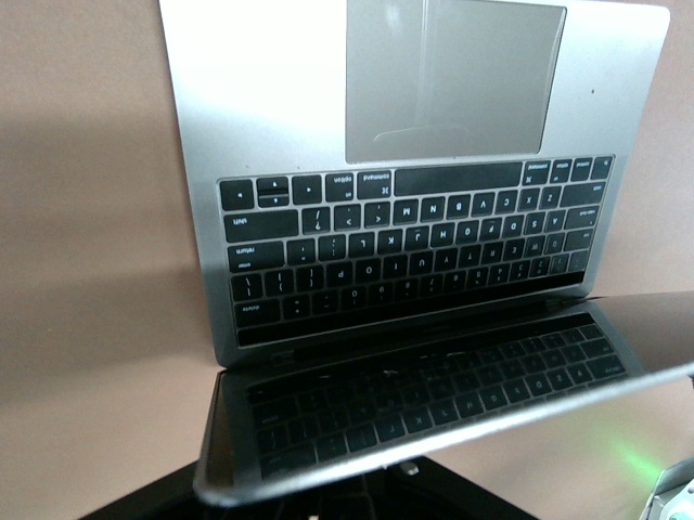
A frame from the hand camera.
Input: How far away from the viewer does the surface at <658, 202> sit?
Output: 34.0cm.
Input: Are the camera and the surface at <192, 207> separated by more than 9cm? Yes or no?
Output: Yes.
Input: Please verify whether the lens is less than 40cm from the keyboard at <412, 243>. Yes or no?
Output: Yes.
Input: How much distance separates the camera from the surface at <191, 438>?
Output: 28.4cm.
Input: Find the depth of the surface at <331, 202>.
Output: 24.2cm.
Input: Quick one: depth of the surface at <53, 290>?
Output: 21.7cm.
